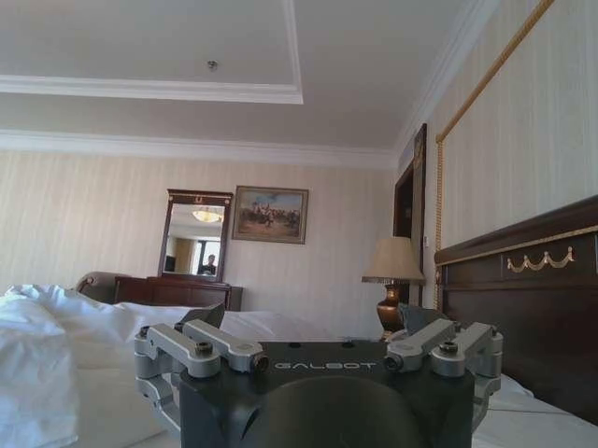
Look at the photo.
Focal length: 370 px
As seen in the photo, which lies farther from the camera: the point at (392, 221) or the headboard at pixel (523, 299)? point at (392, 221)
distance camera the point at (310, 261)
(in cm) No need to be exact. 386
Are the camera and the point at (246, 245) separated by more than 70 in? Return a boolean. True
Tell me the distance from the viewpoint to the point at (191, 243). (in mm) 3957
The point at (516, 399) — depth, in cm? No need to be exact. 92
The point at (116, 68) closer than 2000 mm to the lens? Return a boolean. False
